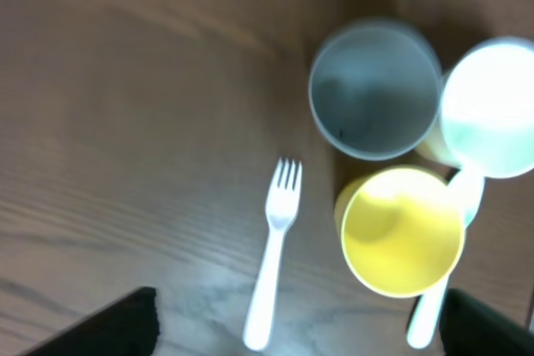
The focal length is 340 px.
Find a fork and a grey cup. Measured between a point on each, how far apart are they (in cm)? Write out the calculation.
Fork: pixel (282, 207), depth ≈ 27.6 cm
Grey cup: pixel (373, 82), depth ≈ 25.8 cm
Offset in the image plane ≈ 11.9 cm
Depth offset = 27.6 - 25.8 = 1.8 cm
Total distance = √(offset in the image plane² + depth offset²) = √(11.9² + 1.8²) = 12.0 cm
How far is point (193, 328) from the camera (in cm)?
28.4
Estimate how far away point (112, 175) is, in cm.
27.1
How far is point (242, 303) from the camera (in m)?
0.284
